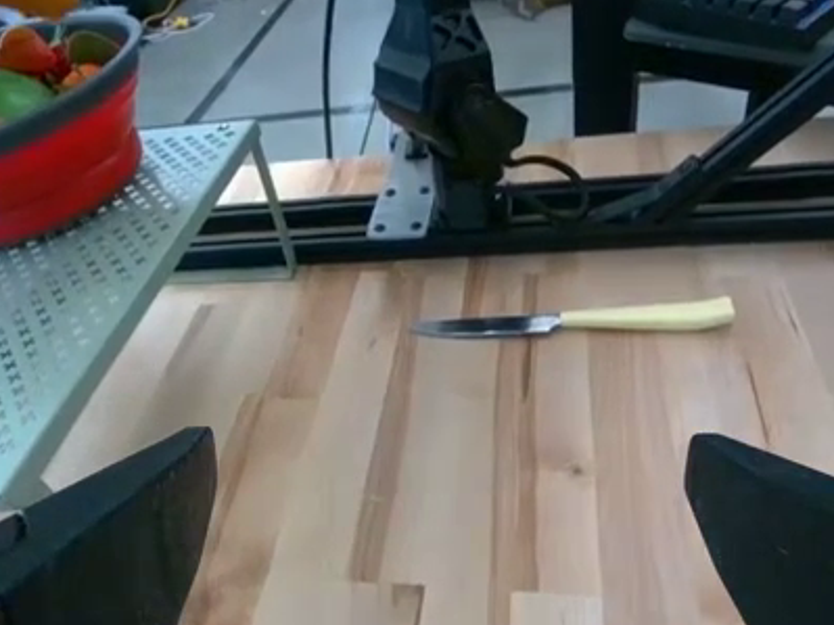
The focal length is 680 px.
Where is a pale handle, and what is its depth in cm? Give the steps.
Position in the image: (705, 314)
Endpoints: (568, 326), (732, 311)
Size in the image = √((732 - 568)² + (326 - 311)²) = 165 px
Physical size ≈ 10.3 cm
Depth = focal length · physical size / size in the image = 680 · 10.3 / 165 = 42.4 cm
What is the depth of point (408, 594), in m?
0.344
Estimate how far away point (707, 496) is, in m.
0.102
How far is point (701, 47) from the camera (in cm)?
61.4
